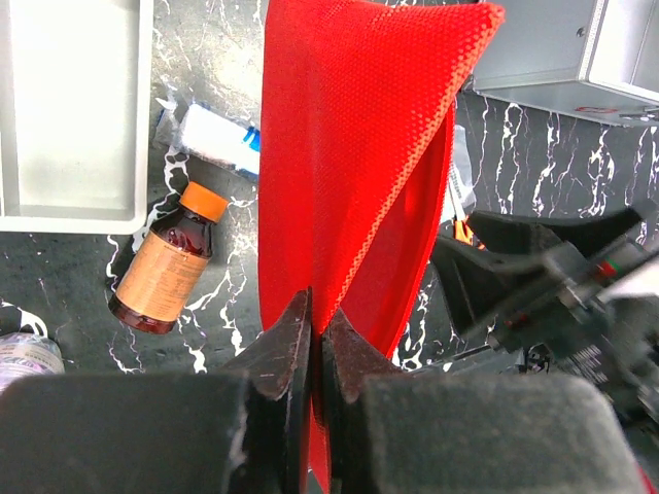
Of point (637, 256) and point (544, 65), point (544, 65) is lower.
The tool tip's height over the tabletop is 17.4 centimetres.
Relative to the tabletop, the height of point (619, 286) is 19.7 centimetres.
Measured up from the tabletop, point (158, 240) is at 3.8 centimetres.
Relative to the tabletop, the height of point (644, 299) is 19.9 centimetres.
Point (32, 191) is 0.0 centimetres above the tabletop.
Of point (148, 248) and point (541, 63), point (148, 248) is lower.
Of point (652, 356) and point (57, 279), point (57, 279) is lower.
